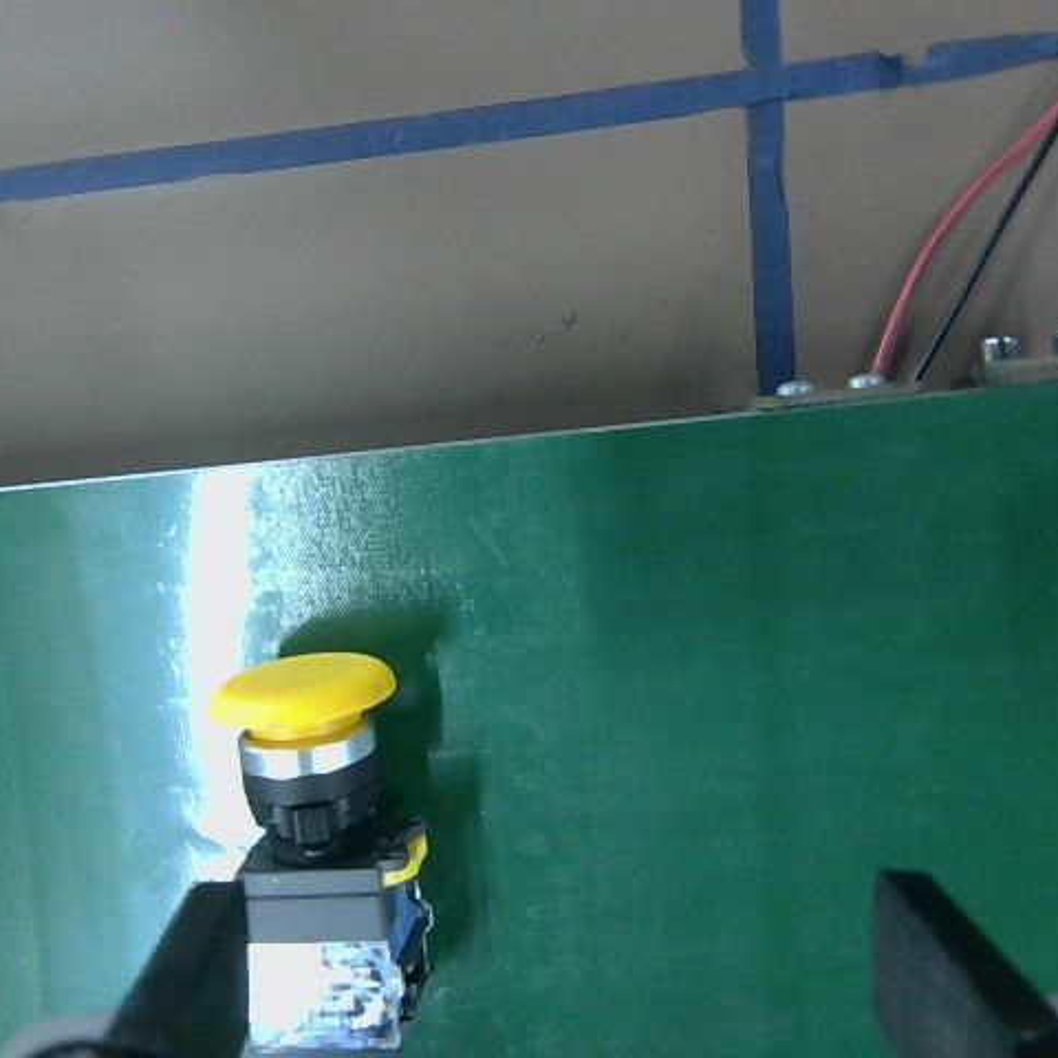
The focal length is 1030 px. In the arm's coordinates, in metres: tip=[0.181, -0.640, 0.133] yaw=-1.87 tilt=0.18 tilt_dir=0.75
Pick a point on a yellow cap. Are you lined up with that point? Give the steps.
Yellow cap: pixel (305, 695)
Spot straight below the gripper: (582, 780)
Offset right in the image ≈ -0.055 m
Offset up in the image ≈ 0.023 m
Image right, in the arm's axes = (cos(yaw), sin(yaw)) = (cos(-1.87), sin(-1.87)) = (-0.295, -0.956)
Image up, in the arm's axes = (-sin(yaw), cos(yaw)) = (0.956, -0.295)
Move = offset right × image right + offset up × image up = -0.055 × (-0.295, -0.956) + 0.023 × (0.956, -0.295) = (0.038, 0.046) m
Target = tip + move = (0.181, -0.640) + (0.038, 0.046) = (0.219, -0.594) m
Distance to move = √(0.038² + 0.046²) = 0.060 m
Lined up (within 0.02 m)? 0.060 ≥ 0.02, so no
